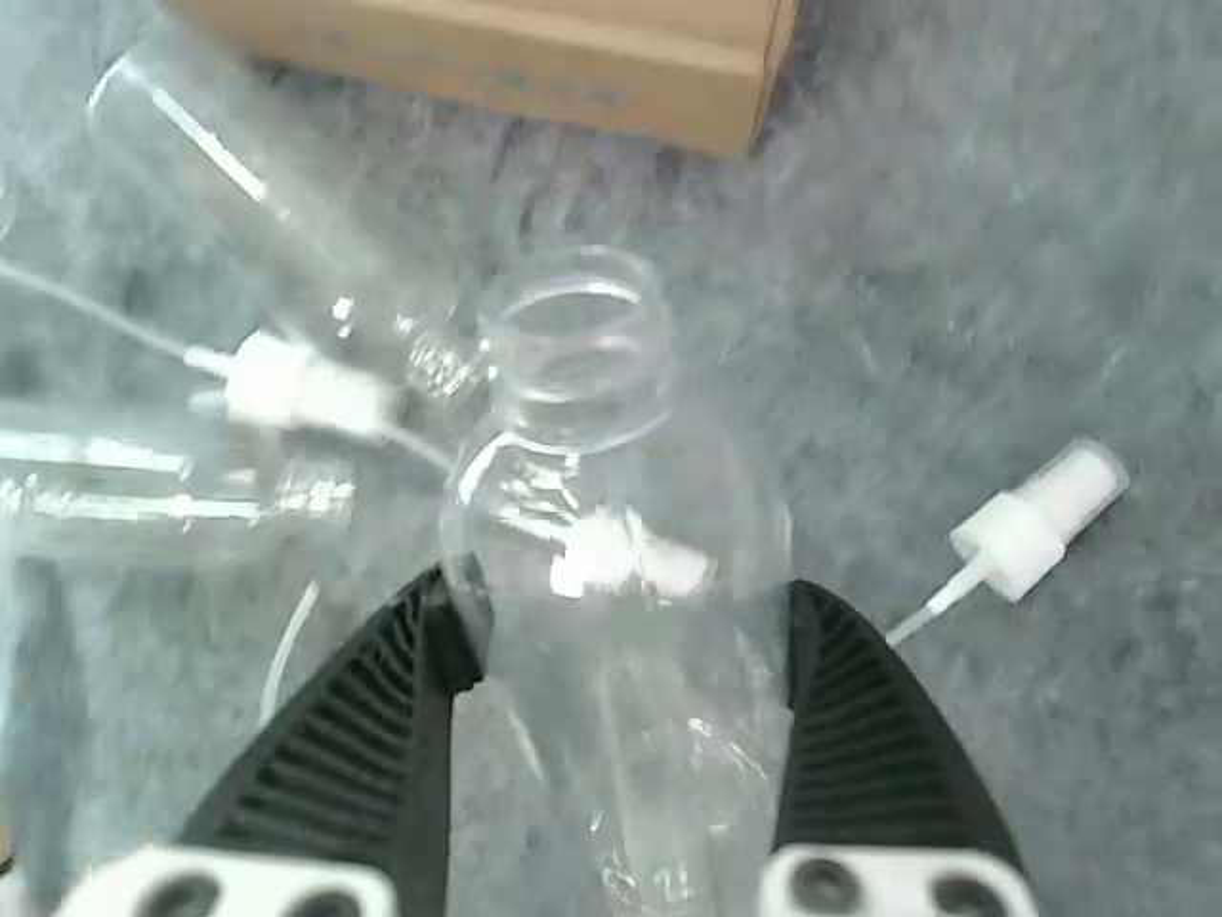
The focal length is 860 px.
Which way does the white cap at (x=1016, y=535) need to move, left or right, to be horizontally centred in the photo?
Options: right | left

left

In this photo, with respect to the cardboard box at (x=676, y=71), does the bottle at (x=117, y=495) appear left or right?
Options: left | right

left

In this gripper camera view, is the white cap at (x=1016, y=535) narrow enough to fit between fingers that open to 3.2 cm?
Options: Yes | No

Yes

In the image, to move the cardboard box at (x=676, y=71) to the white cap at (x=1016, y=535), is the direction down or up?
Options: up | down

down

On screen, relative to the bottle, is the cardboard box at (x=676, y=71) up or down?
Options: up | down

up

